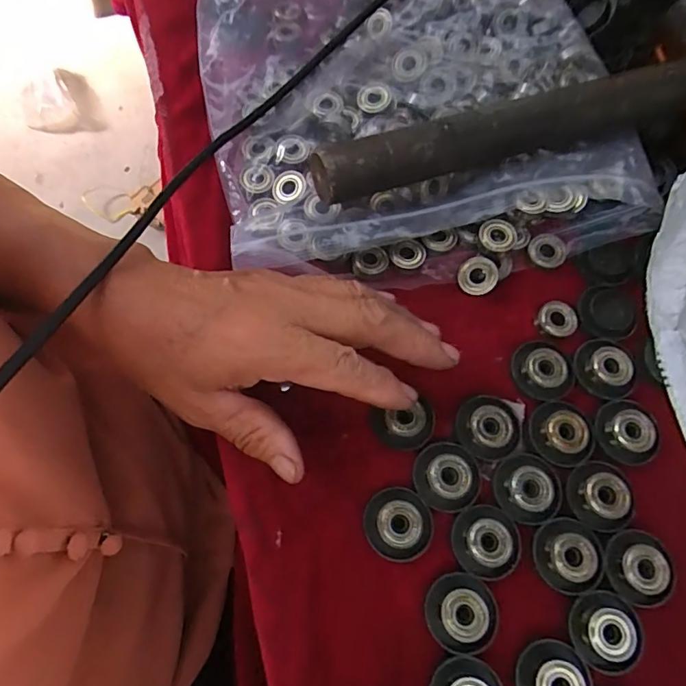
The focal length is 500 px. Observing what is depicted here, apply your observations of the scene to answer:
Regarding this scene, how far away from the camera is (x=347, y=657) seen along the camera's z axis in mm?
233

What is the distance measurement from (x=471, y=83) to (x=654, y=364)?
0.188 m

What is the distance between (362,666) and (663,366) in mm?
218

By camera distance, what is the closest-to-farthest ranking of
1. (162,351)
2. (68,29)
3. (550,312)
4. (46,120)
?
(162,351) < (550,312) < (46,120) < (68,29)

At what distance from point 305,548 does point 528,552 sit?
110 millimetres

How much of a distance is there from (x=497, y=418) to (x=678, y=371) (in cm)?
10.5

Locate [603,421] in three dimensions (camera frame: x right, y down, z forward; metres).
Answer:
(0.136, 0.041, 0.281)

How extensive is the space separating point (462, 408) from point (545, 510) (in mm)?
61

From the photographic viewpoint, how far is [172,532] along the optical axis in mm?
305

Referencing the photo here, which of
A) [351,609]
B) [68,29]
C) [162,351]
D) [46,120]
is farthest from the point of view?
[68,29]

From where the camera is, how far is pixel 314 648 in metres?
0.234

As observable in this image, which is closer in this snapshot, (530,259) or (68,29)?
(530,259)

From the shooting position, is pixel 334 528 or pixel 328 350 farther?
pixel 334 528

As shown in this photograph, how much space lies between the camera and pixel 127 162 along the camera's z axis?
115.1 cm

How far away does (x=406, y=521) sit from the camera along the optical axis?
24.7 centimetres

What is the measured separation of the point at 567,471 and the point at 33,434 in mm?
258

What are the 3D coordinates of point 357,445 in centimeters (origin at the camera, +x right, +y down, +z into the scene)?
(0.6, 5.3, 26.4)

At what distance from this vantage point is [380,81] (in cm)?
31.3

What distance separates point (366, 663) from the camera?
0.233 m

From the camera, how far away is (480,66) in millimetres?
315

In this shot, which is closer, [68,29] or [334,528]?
[334,528]

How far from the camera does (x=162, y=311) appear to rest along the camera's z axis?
204 mm

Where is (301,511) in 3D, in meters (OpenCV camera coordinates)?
(-0.022, 0.083, 0.248)
